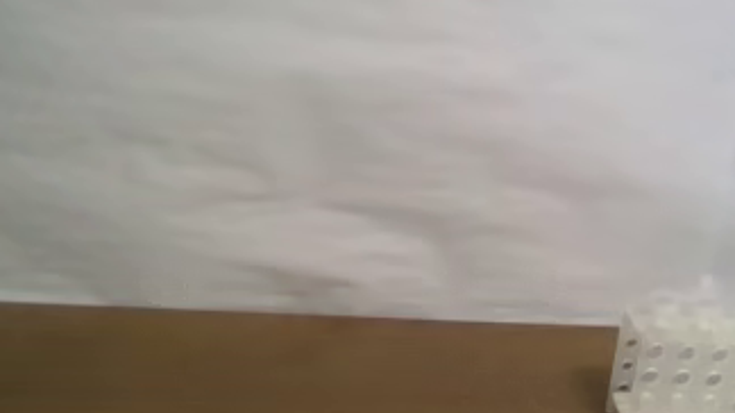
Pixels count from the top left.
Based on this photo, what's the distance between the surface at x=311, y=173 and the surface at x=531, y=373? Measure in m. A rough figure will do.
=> 0.25m
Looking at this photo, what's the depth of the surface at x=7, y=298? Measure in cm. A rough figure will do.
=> Roughly 70cm from the viewpoint.
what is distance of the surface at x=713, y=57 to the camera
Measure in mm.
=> About 592mm.
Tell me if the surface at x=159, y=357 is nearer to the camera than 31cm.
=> No
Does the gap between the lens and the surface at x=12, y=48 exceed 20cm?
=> Yes
